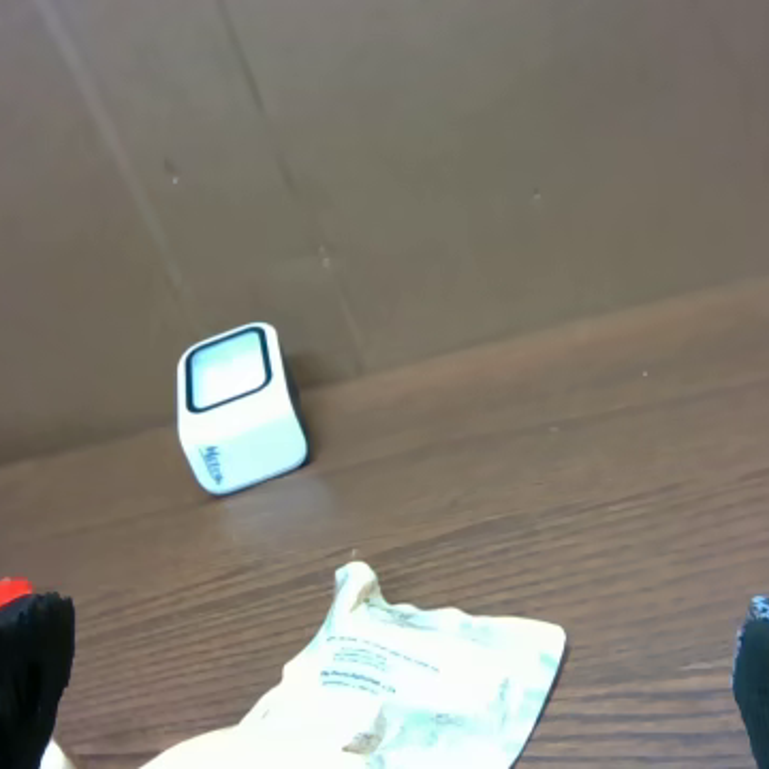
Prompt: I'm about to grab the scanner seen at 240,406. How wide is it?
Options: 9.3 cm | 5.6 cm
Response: 9.3 cm

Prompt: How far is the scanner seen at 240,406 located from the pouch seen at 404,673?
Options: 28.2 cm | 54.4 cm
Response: 28.2 cm

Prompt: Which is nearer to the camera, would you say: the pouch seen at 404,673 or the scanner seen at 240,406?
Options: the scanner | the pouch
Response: the pouch

